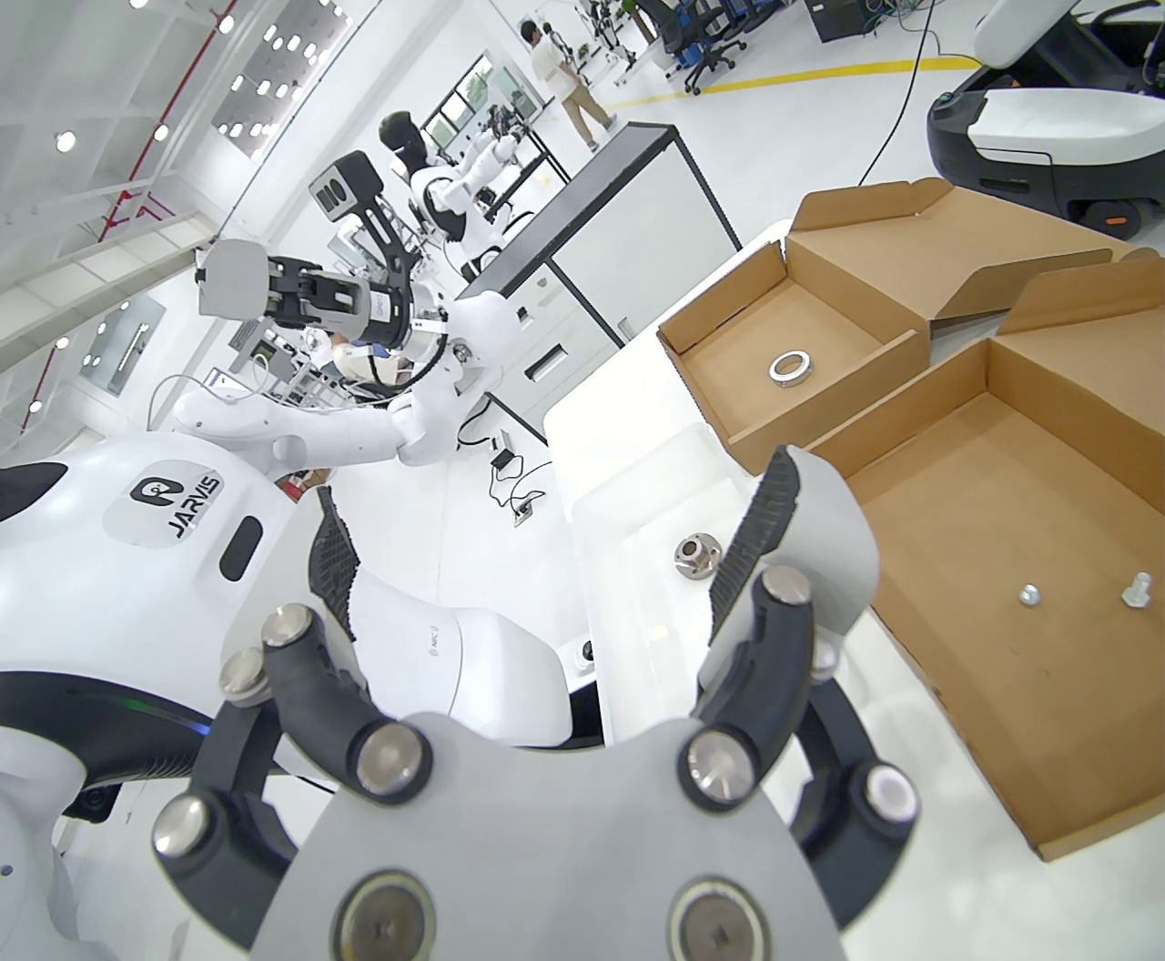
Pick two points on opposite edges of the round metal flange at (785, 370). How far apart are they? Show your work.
Physical size: about 5.2 cm
Opposite edges: (771, 378), (810, 358)
Size in the image = sqrt((810 - 771)^2 + (378 - 358)^2) = 44 px
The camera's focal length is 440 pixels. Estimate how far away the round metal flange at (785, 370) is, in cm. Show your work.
Distance from the camera = focal length * physical size / size in the image = 440 * 5.2 / 44 = 52.0 cm
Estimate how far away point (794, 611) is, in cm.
7.1
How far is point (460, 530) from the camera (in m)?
2.791
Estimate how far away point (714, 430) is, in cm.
50.4
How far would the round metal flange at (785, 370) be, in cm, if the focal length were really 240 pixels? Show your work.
Distance from the camera = focal length * physical size / size in the image = 240 * 5.2 / 44 = 28.4 cm
